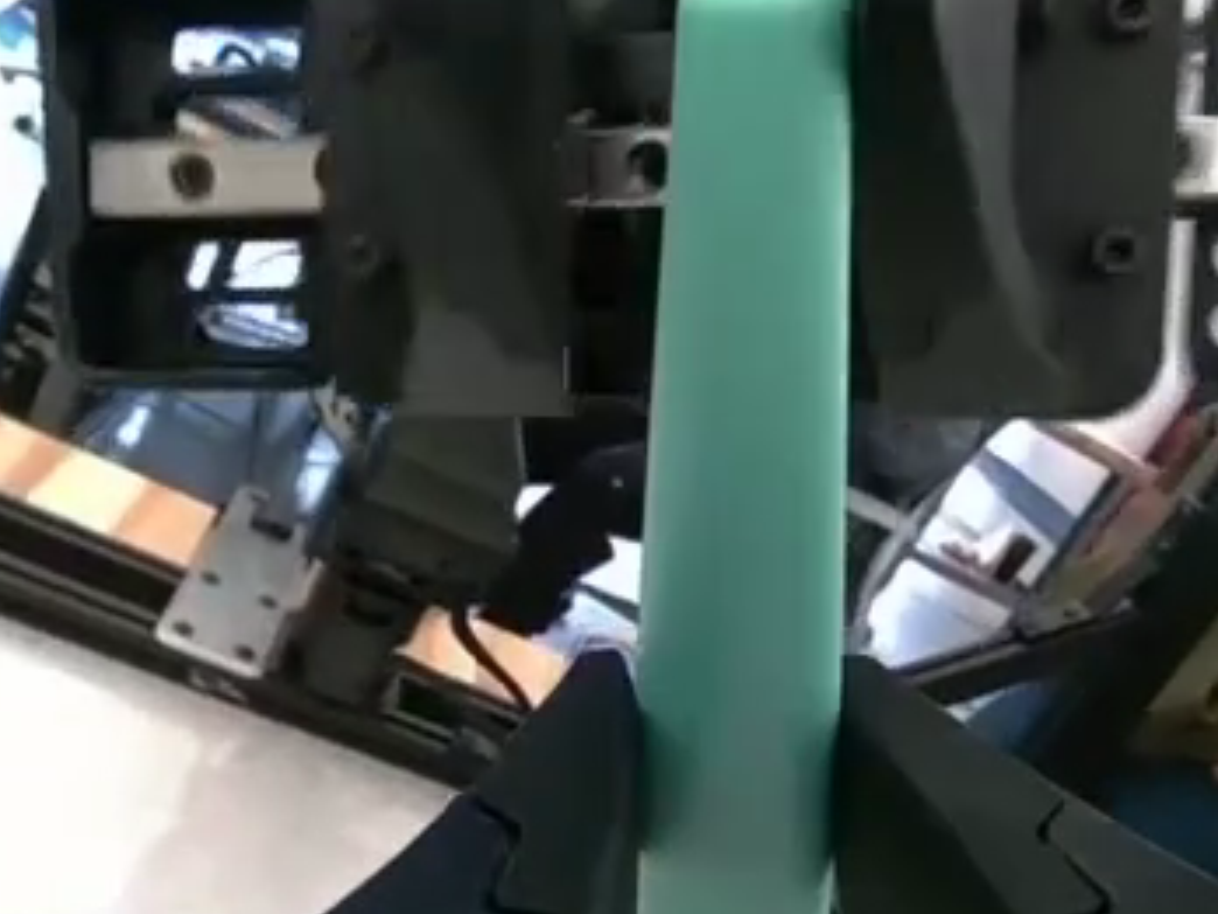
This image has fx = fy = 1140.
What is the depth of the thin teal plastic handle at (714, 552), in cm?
9.4
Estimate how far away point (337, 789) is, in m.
0.509
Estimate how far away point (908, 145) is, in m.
0.107
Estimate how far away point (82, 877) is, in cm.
39.9
